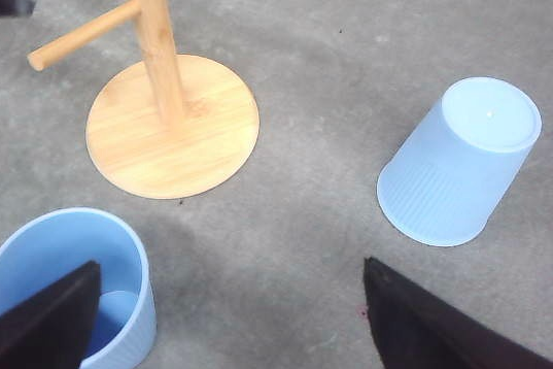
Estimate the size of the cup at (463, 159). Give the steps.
Physical size ≈ 12.5 cm
Endpoints: (404, 234), (519, 90)
Apparent size = sqrt((519 - 404)^2 + (234 - 90)^2) = 184 px
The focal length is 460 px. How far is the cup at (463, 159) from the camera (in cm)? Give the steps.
Depth = focal length * physical size / apparent size = 460 * 12.5 / 184 = 31.2 cm
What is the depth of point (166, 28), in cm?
30.7
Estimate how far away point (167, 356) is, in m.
0.31
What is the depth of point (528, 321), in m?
0.32
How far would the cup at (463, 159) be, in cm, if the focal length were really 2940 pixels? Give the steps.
Depth = focal length * physical size / apparent size = 2940 * 12.5 / 184 = 199.7 cm
